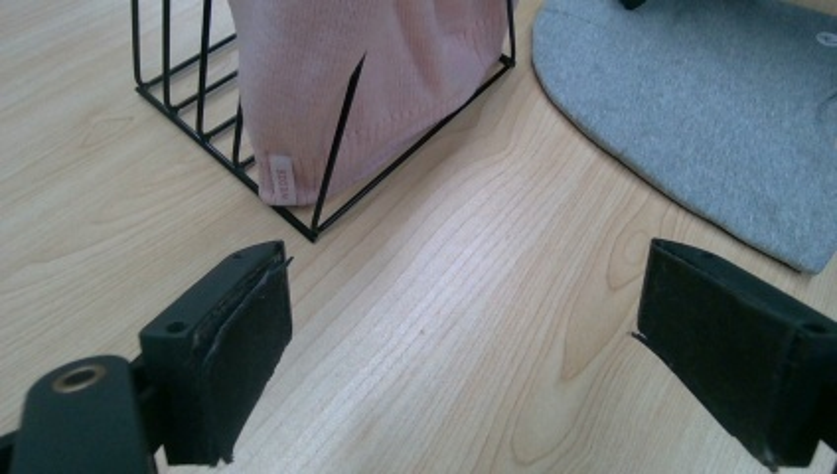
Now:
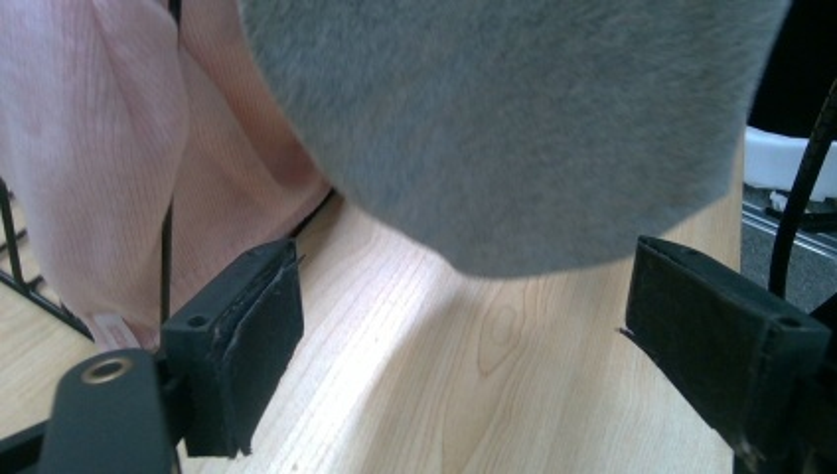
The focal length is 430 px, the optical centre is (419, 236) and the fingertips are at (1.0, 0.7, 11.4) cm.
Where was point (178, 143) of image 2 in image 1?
out of view
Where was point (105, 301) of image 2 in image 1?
[285, 139]
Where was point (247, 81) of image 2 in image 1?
out of view
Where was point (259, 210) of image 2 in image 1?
[427, 81]
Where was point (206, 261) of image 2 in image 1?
[369, 124]
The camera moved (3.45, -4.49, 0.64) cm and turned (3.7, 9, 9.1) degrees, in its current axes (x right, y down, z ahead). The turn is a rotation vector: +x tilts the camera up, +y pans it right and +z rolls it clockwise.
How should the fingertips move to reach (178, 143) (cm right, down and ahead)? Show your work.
Match in image 1: out of view, so can't triangulate
Estimated depth ≈ 12.5 cm
Right of the camera = (x - centre x) * depth / focal length = (178 - 419) * 12.5 / 430 = -7.0 cm
Down from the camera = (y - centre y) * depth / focal length = (143 - 236) * 12.5 / 430 = -2.7 cm
From the fingertips = (right, down, depth) - fingertips = (-7.0, -2.7, 12.5) - (1.0, 0.7, 11.4) = (-8.0, -3.4, 1.1) cm
Is that point where the fingertips would close? no
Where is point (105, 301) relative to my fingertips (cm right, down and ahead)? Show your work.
Match in image 1: (285, 139)
Lens distortion: small
Corrected for the turn = (285, 139) rotated by (-3.7, -9, -9.1) degrees = (196, 191)
Parallax in y = 191 - 301 = -110 px
Pixels from centre = 191 - 236 = -45 px
Depth = (focal length * move down - pixels from centre * move ahead) / parallax = (430 * (-4.49) - (-45) * 0.64) / (-110) = (-1930.7 - (-28.8)) / (-110) = -1901.9 / (-110) = 17.3 cm
Right of the camera ≈ -12.8 cm
Down from the camera ≈ 2.6 cm
From the fingertips = (right, down, depth) - fingertips = (-12.8, 2.6, 17.3) - (1.0, 0.7, 11.4) = (-13.8, 1.9, 5.9) cm
Is that point where the fingertips would close? no
